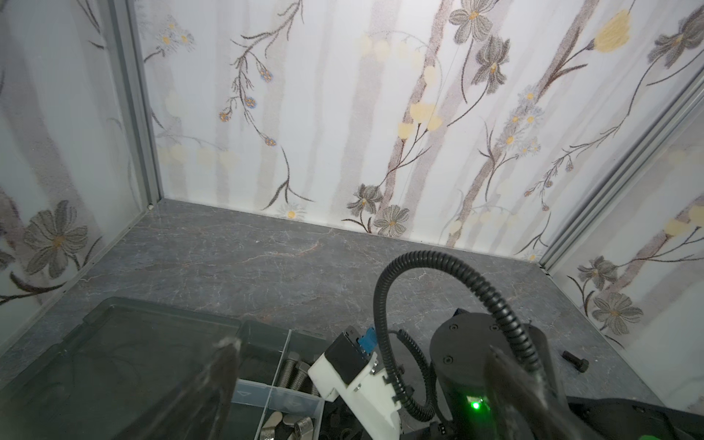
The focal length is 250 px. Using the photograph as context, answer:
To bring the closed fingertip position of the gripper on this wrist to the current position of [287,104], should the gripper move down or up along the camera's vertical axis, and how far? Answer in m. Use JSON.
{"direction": "up", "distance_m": 0.279}

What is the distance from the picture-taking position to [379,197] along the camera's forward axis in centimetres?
67.9

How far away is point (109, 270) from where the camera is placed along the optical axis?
402mm

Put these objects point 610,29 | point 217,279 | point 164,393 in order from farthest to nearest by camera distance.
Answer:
point 610,29 → point 217,279 → point 164,393

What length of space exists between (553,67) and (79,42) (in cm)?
89.0

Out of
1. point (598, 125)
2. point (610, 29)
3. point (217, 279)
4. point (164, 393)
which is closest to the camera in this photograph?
point (164, 393)

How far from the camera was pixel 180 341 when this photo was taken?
34.9 cm

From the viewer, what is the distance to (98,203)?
44.7cm

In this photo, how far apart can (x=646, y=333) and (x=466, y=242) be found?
0.463 metres

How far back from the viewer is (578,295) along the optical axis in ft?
2.551

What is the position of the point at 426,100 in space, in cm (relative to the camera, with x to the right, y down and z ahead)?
(15.4, -25.2, 56.6)

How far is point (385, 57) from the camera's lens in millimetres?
509

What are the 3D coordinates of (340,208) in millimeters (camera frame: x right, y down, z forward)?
(-53, -22, 680)

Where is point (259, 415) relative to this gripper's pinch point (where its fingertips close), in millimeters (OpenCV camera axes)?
(-126, 181, 213)

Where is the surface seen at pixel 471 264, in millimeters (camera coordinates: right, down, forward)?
(325, 128, 718)

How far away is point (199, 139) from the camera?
0.540 m

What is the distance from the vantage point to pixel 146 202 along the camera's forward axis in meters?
0.561

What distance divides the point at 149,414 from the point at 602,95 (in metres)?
0.917

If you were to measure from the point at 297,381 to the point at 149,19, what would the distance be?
605 millimetres

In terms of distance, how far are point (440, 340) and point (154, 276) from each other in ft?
1.546

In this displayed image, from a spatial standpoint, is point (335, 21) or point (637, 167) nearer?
point (335, 21)

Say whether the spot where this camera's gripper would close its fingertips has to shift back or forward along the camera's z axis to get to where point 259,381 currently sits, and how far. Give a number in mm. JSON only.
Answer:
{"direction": "forward", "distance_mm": 244}

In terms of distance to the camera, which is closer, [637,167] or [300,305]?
[300,305]

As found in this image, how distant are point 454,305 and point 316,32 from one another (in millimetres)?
609

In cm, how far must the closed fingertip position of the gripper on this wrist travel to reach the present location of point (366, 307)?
41.4

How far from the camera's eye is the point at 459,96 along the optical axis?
571 mm
